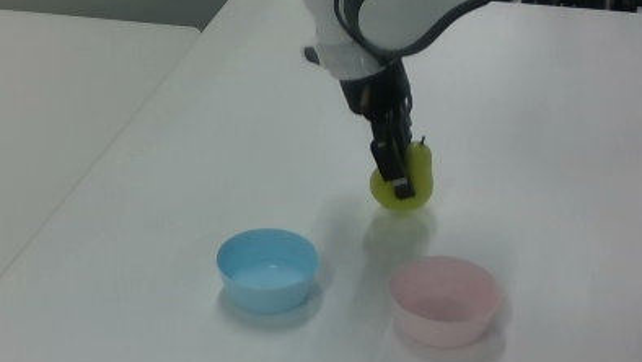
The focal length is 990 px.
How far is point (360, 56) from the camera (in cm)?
110.0
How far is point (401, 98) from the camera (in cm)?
114.4
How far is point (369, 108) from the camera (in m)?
1.147
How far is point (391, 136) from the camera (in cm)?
116.0
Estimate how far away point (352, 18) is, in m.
0.987
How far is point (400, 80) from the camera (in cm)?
113.5
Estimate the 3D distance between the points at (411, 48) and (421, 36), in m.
0.018
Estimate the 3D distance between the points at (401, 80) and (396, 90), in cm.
1.3
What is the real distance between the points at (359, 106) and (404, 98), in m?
0.053
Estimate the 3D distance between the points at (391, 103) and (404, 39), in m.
0.175
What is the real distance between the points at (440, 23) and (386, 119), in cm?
20.3
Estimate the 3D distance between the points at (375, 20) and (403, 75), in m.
0.190
